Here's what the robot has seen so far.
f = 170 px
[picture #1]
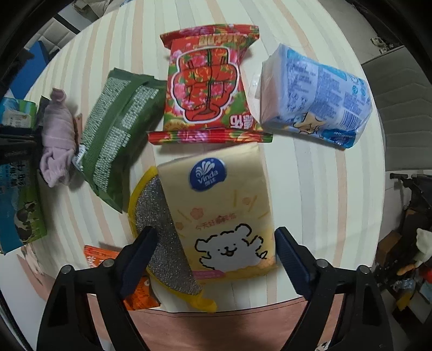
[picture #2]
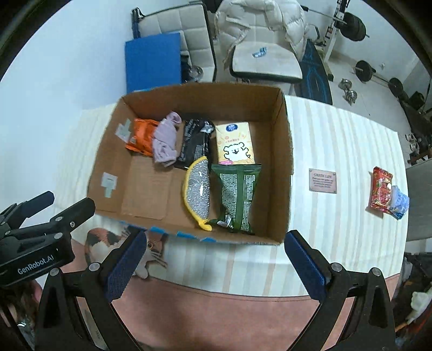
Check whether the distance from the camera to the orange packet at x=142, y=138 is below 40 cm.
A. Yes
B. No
A
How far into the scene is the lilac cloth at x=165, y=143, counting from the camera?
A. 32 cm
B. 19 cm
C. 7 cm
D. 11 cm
A
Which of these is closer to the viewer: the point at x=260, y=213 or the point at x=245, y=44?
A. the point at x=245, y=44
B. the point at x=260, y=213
B
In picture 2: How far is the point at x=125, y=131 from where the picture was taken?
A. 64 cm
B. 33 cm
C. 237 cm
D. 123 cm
B
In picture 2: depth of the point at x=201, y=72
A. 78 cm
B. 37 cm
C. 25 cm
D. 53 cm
A
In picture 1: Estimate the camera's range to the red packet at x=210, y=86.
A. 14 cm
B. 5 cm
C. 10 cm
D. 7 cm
C
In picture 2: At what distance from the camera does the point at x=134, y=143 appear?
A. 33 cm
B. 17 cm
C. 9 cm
A
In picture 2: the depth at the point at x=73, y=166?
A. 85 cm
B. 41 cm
B
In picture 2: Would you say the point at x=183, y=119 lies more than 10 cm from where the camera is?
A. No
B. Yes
B
